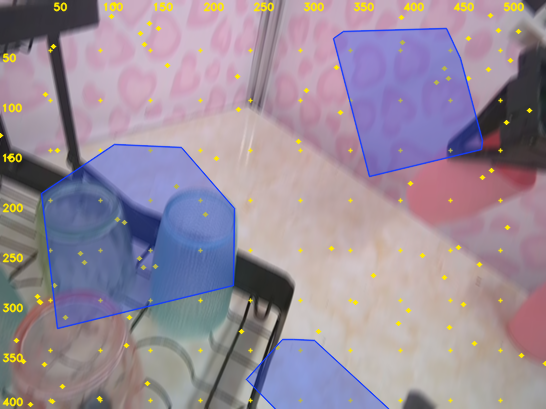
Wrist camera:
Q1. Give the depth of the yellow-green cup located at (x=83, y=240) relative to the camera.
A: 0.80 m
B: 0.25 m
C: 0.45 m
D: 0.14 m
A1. B

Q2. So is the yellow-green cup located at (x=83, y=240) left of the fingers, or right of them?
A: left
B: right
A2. A

